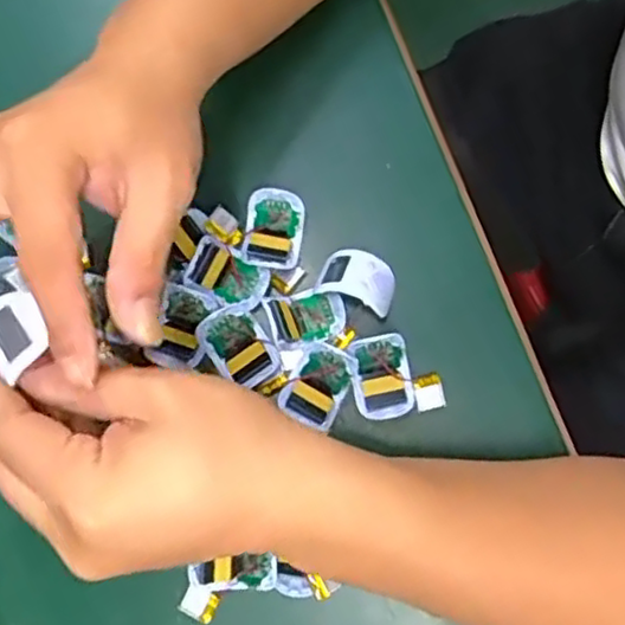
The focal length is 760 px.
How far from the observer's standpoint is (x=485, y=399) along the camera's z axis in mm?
398

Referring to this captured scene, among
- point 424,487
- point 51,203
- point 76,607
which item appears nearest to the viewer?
point 51,203

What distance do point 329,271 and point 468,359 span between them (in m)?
0.09

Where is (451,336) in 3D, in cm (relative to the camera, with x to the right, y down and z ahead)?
(7.6, 1.3, 41.1)

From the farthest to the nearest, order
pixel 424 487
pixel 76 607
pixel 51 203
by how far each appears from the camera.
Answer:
pixel 76 607
pixel 424 487
pixel 51 203

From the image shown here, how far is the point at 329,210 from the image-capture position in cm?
42.3

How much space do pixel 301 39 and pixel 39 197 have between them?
0.20 metres

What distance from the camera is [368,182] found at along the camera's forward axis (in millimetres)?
423

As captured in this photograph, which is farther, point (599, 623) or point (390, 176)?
point (390, 176)

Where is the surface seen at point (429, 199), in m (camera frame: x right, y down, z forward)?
(0.065, -0.064, 0.421)

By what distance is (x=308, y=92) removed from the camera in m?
0.42

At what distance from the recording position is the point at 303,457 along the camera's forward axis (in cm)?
29.7

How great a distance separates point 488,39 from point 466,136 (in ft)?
0.34

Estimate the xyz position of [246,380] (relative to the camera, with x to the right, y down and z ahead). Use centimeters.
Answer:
(-3.3, 3.5, 39.3)

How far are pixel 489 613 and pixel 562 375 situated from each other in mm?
292

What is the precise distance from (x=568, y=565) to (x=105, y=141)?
246 millimetres

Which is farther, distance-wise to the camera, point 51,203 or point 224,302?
point 224,302

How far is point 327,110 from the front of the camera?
0.42 m

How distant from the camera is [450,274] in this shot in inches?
16.43

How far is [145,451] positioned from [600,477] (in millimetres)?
200

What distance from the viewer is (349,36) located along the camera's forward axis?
0.42m

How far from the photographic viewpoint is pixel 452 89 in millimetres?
573

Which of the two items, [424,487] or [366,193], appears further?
[366,193]
